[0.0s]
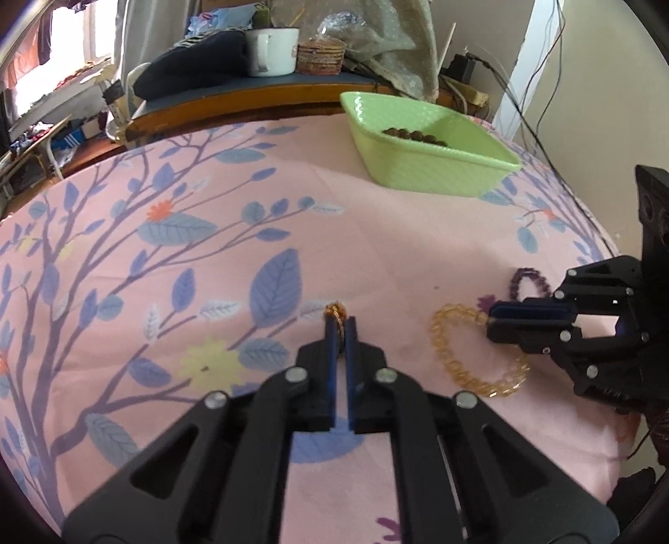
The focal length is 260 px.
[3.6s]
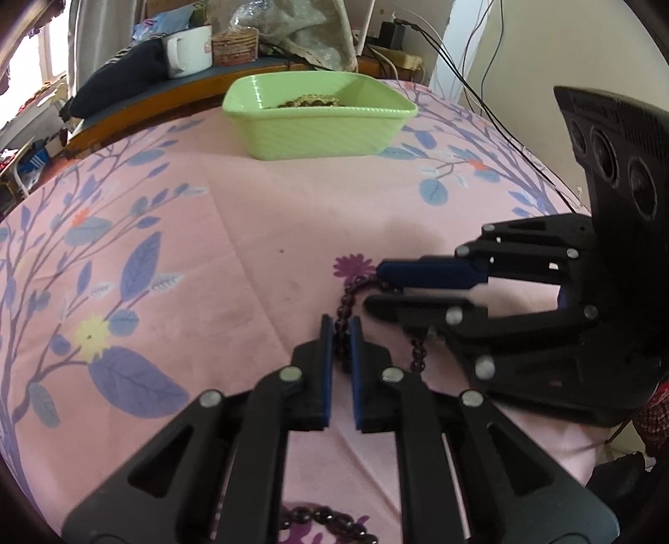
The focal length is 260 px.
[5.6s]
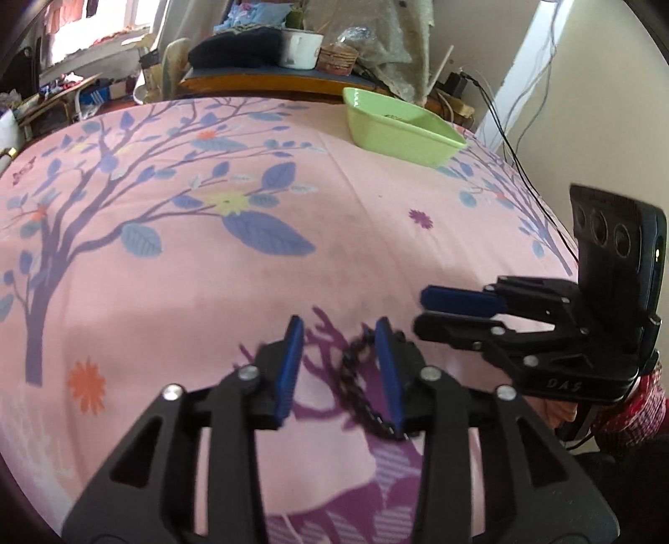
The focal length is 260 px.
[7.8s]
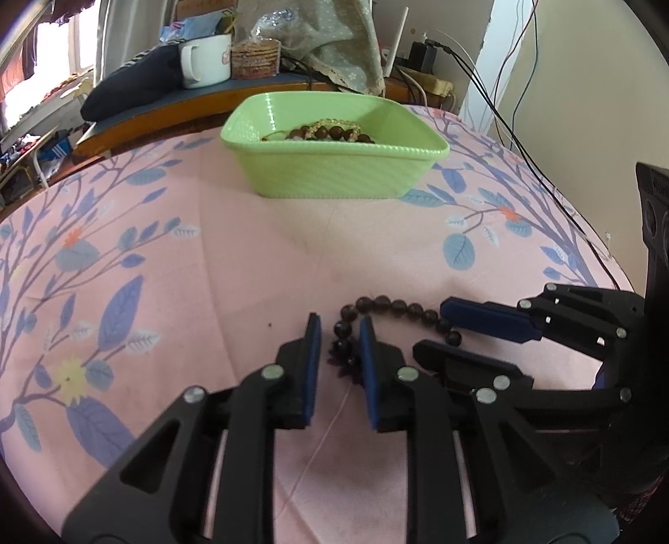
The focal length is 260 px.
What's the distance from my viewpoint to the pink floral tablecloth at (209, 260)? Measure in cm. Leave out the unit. 14.4
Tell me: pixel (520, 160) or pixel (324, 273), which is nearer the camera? pixel (324, 273)
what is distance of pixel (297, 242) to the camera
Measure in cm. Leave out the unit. 16.1
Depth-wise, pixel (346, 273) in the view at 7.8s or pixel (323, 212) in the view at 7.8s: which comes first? pixel (346, 273) in the view at 7.8s
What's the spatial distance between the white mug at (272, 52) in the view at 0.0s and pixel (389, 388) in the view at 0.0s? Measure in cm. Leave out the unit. 41.6
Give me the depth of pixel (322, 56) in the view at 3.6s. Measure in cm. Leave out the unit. 32.4
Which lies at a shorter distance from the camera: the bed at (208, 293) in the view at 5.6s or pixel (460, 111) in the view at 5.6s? bed at (208, 293) in the view at 5.6s
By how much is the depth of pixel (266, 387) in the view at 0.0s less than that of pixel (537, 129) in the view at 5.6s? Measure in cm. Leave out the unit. 40.8
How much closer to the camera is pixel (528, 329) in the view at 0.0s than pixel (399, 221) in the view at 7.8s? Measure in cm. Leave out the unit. 7.5
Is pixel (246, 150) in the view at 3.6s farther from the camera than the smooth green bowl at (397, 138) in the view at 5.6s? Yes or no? No
